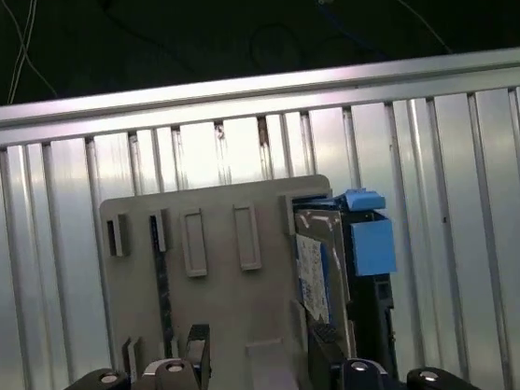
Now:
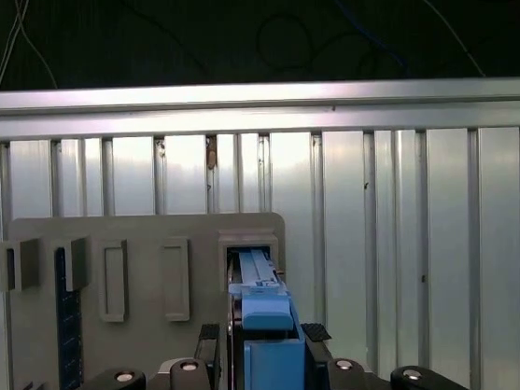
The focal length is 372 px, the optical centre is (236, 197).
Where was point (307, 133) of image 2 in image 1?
[339, 108]
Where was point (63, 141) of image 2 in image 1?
[139, 132]
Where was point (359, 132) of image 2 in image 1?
[381, 104]
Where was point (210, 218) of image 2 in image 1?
[269, 183]
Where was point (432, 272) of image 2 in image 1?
[452, 212]
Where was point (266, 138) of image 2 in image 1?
[305, 116]
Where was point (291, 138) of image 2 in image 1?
[326, 113]
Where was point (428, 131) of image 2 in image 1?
[436, 98]
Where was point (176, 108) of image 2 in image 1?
[230, 97]
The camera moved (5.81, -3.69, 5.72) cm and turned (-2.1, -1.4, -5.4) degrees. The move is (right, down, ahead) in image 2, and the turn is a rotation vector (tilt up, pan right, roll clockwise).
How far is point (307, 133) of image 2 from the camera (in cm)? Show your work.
Match in image 1: (339, 108)
Lens distortion: small
With the camera's turn undone = (339, 108) rotated by (2.1, 1.4, 5.4) degrees = (359, 103)
Disparity in x = 359 − 307 = 52 px
Pixels from centre = 359 − 236 = 123 px
Depth = (focal length × move right − pixels from centre × move ahead) ÷ disparity = (372 × 5.81 − 123 × 5.72) ÷ 52 = (2161.32 − 703.56) ÷ 52 = 1457.76 ÷ 52 = 28.0 cm
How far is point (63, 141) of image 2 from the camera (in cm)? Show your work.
Match in image 1: (139, 132)
Lens distortion: small
With the camera's turn undone = (139, 132) rotated by (2.1, 1.4, 5.4) degrees = (155, 110)
Disparity in x = 155 − 63 = 92 px
Pixels from centre = 155 − 236 = -81 px
Depth = (focal length × move right − pixels from centre × move ahead) ÷ disparity = (372 × 5.81 − (-81) × 5.72) ÷ 92 = (2161.32 − (-463.32)) ÷ 92 = 2624.64 ÷ 92 = 28.5 cm
